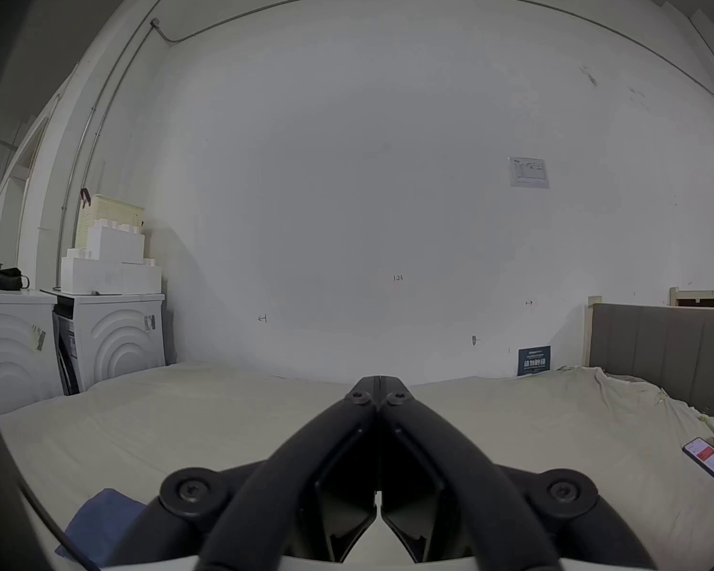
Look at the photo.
Work out how far the point at <161, 228> is from the camera's viewpoint. Tell me briefly.
Answer: About 138 cm.
In terms of distance to the camera, which is greater: the point at <175, 147> or the point at <579, 229>? Tell me briefly.
Answer: The point at <175, 147>, it's more distant.
I'd like the distance from the camera to the point at <212, 205>. Tell me briefly.
Answer: I'd say 132 cm.
From the camera, how far is the point at <207, 137>? Tell me briefly.
Answer: 134 cm or so.
For this image, is the point at <587, 197> less than 70 cm away from the camera?
Answer: no
How far is the point at <222, 328> from where the picture was taken? Tell me briefly.
Answer: It's roughly 130 cm from the lens.
What's the spatial distance between the point at <587, 197> and the point at <579, 229>? Tell me briefly.
Answer: About 20 cm, straight-line.
How far apart are the point at <212, 205> and the point at <161, 228> in real space, point to point? Tell me briefly.
Answer: Around 43 cm, point to point.
